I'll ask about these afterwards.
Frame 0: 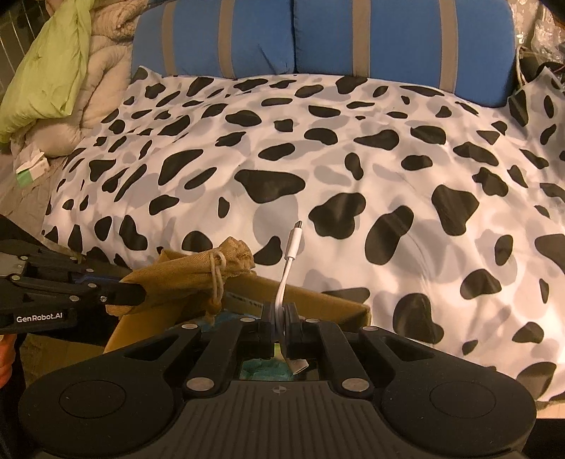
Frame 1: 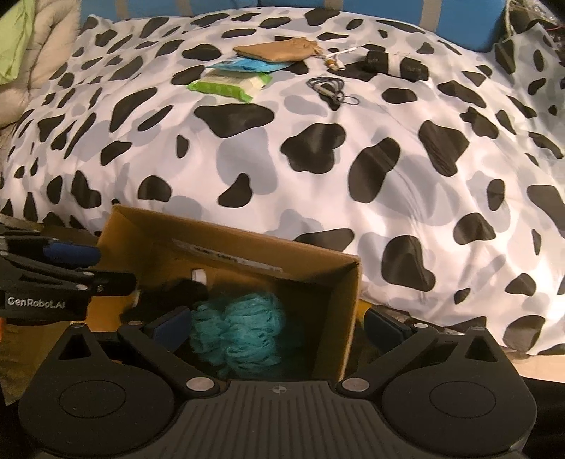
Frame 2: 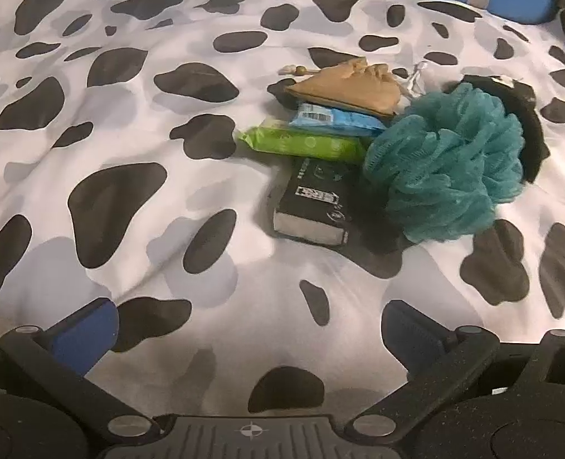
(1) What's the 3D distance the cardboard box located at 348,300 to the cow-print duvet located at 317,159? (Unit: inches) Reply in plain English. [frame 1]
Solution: It's about 5.6 inches.
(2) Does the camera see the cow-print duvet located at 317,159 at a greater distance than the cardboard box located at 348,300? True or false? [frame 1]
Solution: True
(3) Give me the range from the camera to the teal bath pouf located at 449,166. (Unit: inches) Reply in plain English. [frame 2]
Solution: Roughly 9.5 inches.
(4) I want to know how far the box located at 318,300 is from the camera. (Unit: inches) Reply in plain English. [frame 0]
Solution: It's 9.6 inches away.
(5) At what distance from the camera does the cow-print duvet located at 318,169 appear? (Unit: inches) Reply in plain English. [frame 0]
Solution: The depth is 14.7 inches.
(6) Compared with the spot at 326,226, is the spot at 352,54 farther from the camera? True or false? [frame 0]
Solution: True
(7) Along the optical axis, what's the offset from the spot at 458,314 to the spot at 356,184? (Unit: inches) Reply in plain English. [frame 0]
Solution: 3.9 inches behind.
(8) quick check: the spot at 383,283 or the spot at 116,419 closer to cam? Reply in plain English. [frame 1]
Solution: The spot at 116,419, by the look of it.
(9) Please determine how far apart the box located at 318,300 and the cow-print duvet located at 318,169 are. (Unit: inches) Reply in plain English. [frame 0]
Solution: About 8.2 inches.
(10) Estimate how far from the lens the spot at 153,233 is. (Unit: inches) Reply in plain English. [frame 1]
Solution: 11.3 inches, roughly.
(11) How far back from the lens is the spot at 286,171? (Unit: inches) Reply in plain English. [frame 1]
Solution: The camera is 10.3 inches from the spot at 286,171.
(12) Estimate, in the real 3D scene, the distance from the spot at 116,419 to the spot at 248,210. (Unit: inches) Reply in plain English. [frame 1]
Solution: Roughly 9.5 inches in a straight line.
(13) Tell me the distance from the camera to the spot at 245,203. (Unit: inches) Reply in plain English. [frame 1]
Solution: 10.6 inches, roughly.
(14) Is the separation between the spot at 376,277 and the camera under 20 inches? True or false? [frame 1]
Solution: True
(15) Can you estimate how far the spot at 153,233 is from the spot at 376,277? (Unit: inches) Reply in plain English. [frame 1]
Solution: I get 9.9 inches.
